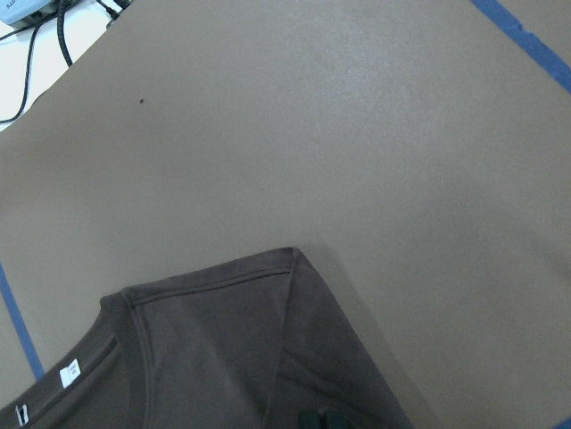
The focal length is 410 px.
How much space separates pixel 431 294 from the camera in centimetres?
23.0

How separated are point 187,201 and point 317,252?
10.1cm

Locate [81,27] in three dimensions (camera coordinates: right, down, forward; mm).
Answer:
(-224, -203, 450)

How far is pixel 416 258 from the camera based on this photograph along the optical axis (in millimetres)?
236

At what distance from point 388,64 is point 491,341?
0.564 ft

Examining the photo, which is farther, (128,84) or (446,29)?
(128,84)

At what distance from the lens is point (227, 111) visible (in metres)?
0.29

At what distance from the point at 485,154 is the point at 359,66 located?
95 mm

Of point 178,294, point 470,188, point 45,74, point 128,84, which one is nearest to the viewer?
point 470,188

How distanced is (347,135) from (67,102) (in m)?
0.24

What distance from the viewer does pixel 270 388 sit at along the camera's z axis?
0.25m

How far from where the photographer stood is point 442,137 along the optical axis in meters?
0.24

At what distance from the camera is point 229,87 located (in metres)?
0.29

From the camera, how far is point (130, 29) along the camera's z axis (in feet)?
1.10

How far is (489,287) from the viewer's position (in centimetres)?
22.1

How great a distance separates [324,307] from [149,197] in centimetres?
15.2

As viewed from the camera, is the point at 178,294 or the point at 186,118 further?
the point at 186,118

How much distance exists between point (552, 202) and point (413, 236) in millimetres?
73

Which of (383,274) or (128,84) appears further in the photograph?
(128,84)

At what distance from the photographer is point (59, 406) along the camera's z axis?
299 mm

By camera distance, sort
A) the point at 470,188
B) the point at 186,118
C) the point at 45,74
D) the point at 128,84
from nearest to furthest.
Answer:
the point at 470,188 → the point at 186,118 → the point at 128,84 → the point at 45,74

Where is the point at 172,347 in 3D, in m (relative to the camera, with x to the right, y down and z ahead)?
(-0.076, 0.090, 0.276)

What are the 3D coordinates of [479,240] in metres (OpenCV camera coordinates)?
(0.106, 0.015, 0.227)
